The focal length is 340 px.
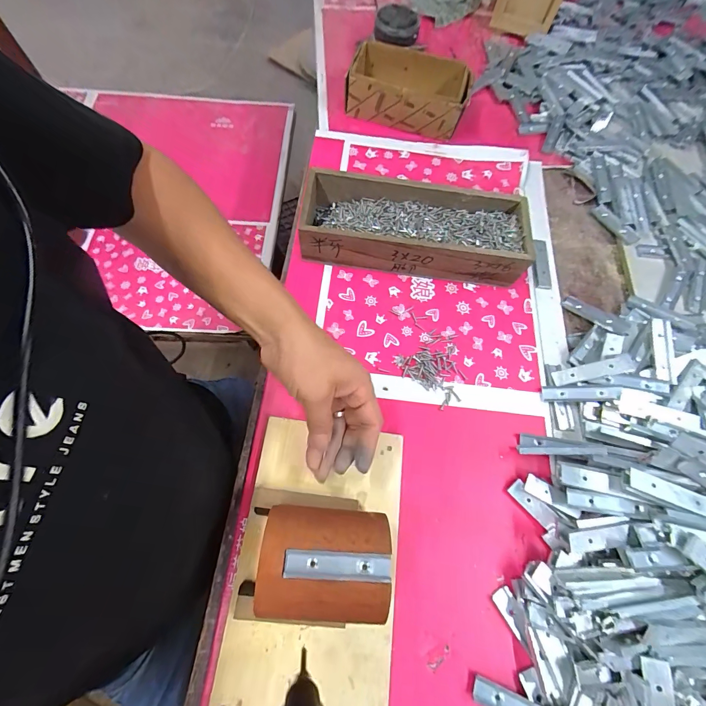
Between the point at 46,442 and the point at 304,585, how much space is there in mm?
184

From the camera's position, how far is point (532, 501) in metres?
0.351

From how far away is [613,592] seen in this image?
0.291 metres

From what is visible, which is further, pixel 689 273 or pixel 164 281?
pixel 164 281

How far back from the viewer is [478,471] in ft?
1.219

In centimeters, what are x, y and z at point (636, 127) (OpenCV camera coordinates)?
(47.8, -37.9, 57.8)

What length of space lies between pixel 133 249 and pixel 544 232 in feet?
2.604

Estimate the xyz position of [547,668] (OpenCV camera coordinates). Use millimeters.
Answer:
(167, 271, 295)

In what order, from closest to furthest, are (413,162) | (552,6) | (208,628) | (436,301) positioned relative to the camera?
(208,628), (436,301), (413,162), (552,6)

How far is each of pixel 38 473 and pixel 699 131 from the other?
953mm

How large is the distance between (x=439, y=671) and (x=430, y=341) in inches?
12.59

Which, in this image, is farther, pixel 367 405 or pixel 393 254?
pixel 393 254

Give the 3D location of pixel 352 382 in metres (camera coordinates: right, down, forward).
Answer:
(-0.001, 0.026, 0.295)

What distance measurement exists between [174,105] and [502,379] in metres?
1.133

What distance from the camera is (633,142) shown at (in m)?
0.563

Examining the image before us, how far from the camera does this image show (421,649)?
12.10 inches

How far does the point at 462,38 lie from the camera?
66.1 centimetres

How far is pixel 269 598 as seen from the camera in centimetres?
24.3

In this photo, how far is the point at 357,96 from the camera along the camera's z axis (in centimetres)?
55.0

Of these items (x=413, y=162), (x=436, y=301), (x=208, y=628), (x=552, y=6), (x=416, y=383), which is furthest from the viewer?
(x=552, y=6)

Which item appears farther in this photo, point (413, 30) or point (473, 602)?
point (413, 30)

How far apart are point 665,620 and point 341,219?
501 millimetres

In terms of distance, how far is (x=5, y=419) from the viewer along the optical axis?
156 mm
